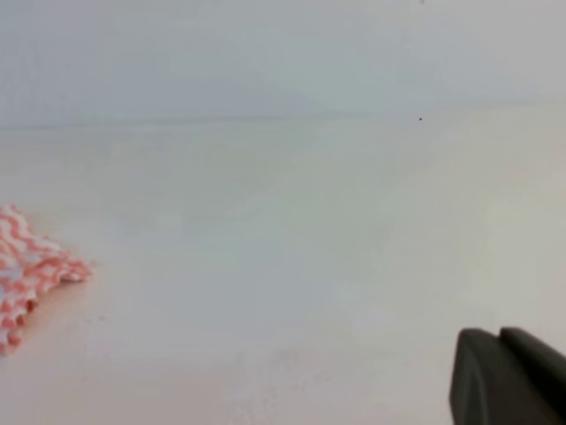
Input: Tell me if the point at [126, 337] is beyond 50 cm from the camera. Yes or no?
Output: no
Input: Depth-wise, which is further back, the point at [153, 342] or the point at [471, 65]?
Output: the point at [471, 65]
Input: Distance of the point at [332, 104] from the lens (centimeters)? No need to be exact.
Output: 57 cm
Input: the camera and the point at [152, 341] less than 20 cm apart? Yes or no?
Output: no
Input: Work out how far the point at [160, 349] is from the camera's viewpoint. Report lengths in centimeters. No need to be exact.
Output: 31 cm
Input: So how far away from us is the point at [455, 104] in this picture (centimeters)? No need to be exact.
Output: 58 cm
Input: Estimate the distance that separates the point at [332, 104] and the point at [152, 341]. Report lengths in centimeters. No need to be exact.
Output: 38 cm
